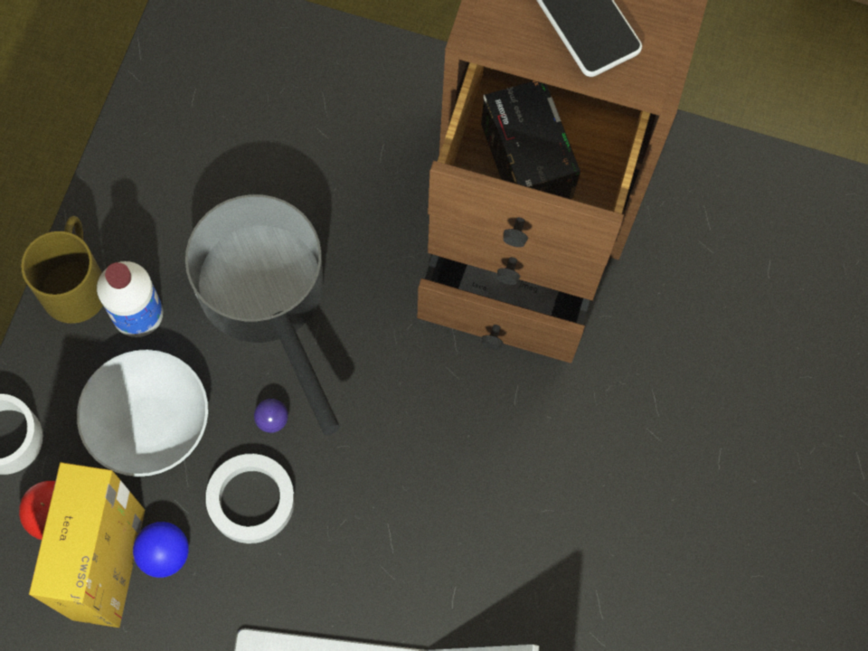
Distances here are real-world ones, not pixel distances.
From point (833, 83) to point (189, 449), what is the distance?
1.713 meters

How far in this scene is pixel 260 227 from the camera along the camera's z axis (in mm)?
1992

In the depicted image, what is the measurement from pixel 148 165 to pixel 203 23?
8.87 inches

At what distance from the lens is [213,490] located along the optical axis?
6.104ft

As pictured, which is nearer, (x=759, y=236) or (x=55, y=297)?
(x=55, y=297)

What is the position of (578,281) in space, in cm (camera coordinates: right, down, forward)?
(16.9, -5.1, 176.3)

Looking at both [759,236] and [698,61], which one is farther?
[698,61]

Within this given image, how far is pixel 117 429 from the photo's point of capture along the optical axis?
1.901 metres

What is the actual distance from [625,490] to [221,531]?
50.8cm

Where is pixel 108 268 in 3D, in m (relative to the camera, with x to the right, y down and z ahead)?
(-0.394, -0.068, 1.818)

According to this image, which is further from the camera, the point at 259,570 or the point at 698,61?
the point at 698,61

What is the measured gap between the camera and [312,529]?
73.71 inches

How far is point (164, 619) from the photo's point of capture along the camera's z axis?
6.016ft

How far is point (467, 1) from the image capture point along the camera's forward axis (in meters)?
1.614

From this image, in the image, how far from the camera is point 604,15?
1604mm

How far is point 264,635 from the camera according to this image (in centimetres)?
181.9

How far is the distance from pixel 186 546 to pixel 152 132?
0.578 meters
